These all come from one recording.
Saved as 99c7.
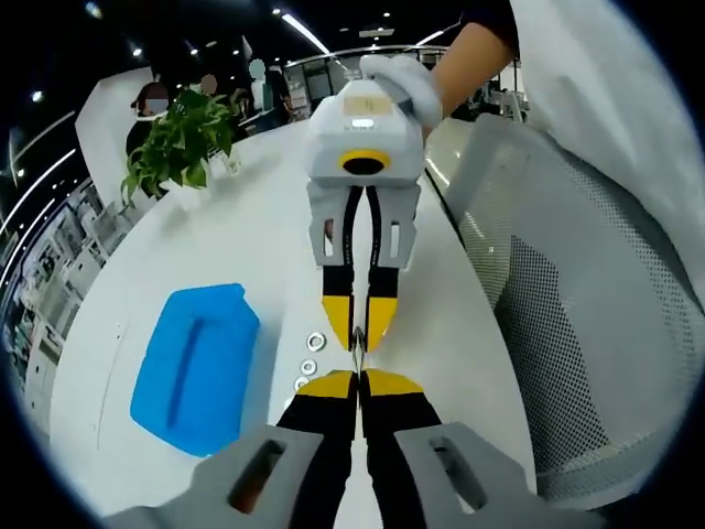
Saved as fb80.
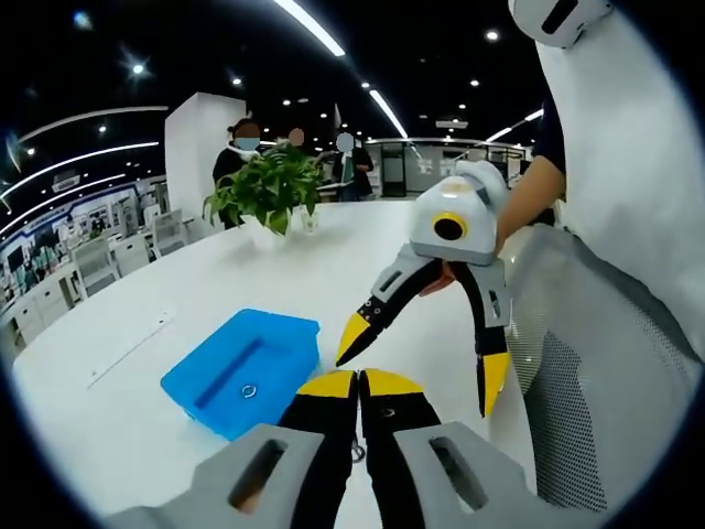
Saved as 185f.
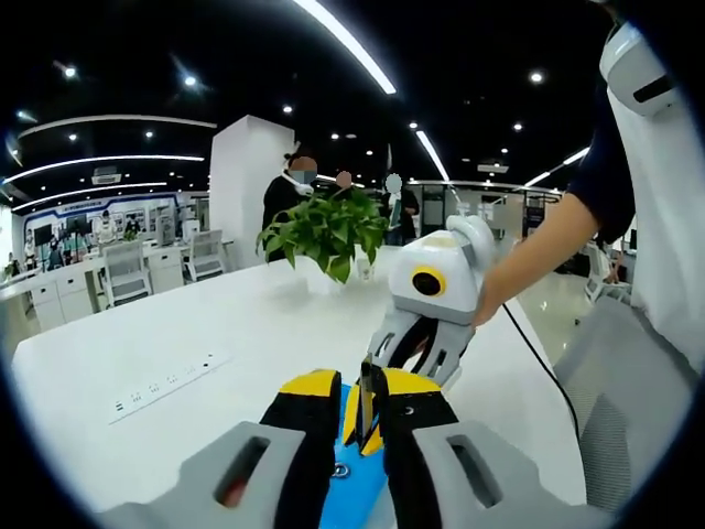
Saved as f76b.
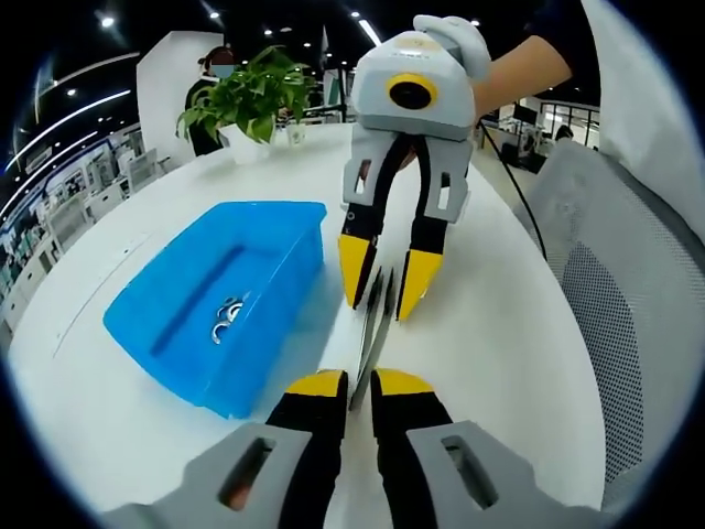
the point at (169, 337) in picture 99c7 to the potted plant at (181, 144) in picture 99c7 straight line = 0.432 metres
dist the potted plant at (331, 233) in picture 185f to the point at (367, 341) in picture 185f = 0.302 metres
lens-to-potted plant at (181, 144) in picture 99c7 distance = 0.360 metres
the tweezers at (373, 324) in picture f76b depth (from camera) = 0.156 metres
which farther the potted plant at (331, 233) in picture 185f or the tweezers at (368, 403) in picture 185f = the potted plant
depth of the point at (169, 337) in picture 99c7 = 0.196 metres
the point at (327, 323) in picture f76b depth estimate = 0.157 metres
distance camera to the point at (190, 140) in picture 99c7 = 0.397 metres
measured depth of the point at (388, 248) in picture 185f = 1.714 metres
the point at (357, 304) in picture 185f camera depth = 0.654 metres
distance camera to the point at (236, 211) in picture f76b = 0.203 metres
